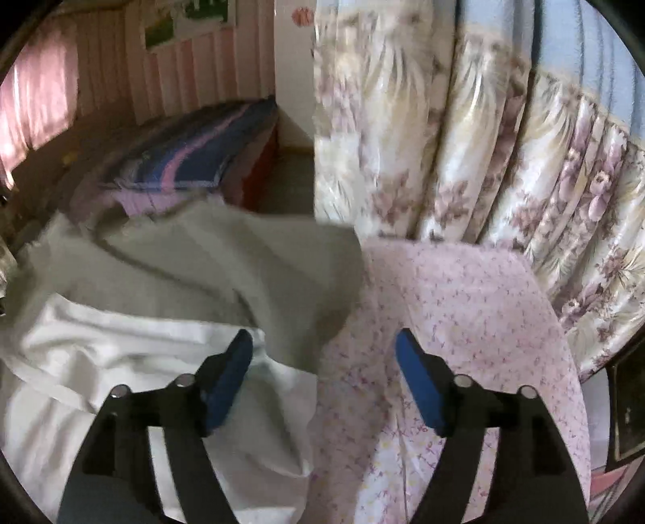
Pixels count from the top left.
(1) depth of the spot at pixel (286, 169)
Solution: 204.6cm
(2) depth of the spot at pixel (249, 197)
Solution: 137.1cm
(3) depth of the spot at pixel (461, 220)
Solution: 25.5cm
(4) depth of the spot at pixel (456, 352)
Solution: 16.9cm
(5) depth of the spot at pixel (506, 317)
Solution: 19.0cm
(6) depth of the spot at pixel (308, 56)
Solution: 157.2cm
